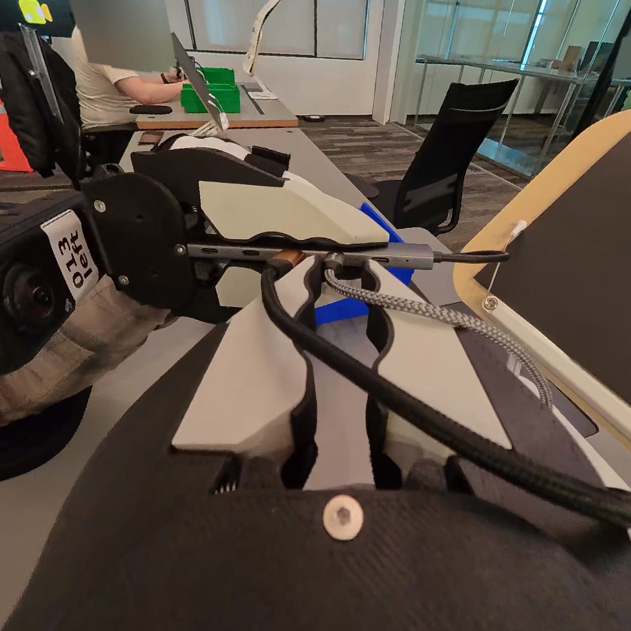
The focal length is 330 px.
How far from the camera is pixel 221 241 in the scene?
6.59 inches

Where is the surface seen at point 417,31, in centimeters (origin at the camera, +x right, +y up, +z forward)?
(139.3, 382.9, 399.9)

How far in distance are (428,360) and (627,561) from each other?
0.152 feet

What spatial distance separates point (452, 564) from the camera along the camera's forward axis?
0.046 meters

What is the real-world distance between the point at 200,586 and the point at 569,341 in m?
0.281

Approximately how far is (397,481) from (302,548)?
327 millimetres

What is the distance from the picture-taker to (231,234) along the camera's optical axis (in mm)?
159

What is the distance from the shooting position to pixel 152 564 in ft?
0.161

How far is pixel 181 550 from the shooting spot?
0.164 ft

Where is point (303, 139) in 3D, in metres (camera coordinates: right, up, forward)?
(-0.047, 0.848, 1.503)

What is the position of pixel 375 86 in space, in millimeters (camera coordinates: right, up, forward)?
(943, 3478, 4612)

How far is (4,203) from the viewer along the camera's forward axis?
2461mm

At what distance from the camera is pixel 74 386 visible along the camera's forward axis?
0.336 meters

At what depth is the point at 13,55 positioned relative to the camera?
60.56 inches

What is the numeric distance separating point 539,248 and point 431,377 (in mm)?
270

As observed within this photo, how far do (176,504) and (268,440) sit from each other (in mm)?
18

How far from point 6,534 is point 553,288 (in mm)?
512

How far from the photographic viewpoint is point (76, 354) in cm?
30.5
